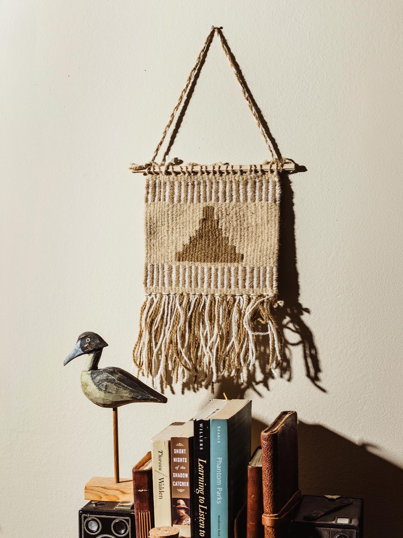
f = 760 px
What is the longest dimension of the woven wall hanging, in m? about 0.61 metres
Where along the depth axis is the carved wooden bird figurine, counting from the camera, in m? about 1.23 metres
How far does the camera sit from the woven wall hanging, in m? about 1.33 metres
